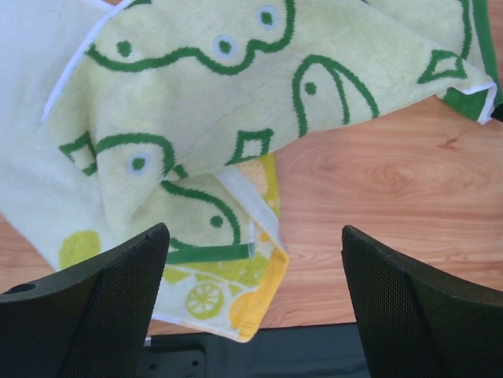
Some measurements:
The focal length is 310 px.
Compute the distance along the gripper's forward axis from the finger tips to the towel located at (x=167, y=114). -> ~5.1 in
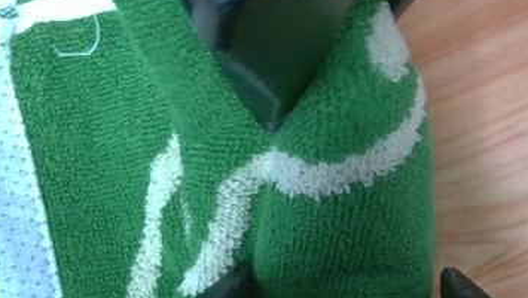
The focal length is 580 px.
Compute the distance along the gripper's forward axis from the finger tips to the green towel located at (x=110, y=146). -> ~1.3 in
